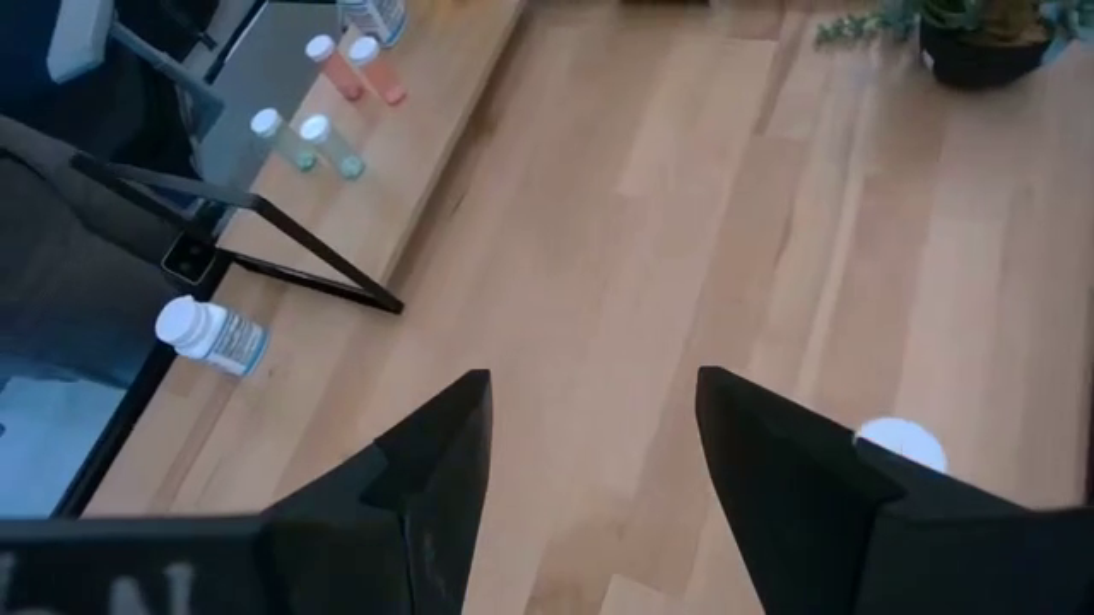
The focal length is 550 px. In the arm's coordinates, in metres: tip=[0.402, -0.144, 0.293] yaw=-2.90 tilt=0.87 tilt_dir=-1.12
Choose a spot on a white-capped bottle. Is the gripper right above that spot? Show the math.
White-capped bottle: at (320, 135)
Where the gripper would land: (669, 530)
Gap right in the picture ≈ -0.253 m
Gap up in the picture ≈ 0.303 m
Picture right, in the arm's axes = (cos(yaw), sin(yaw)) = (cos(-2.90), sin(-2.90)) = (-0.971, -0.239)
Picture up, in the arm's axes = (-sin(yaw), cos(yaw)) = (0.239, -0.971)
Move = gap right × picture right + gap up × picture up = -0.253 × (-0.971, -0.239) + 0.303 × (0.239, -0.971) = (0.318, -0.234) m
Goal = tip + move = (0.402, -0.144) + (0.318, -0.234) = (0.720, -0.378) m
Distance to move = √(0.318² + (-0.234)²) = 0.395 m
Lined up (within 0.02 m)? 0.395 ≥ 0.02, so no
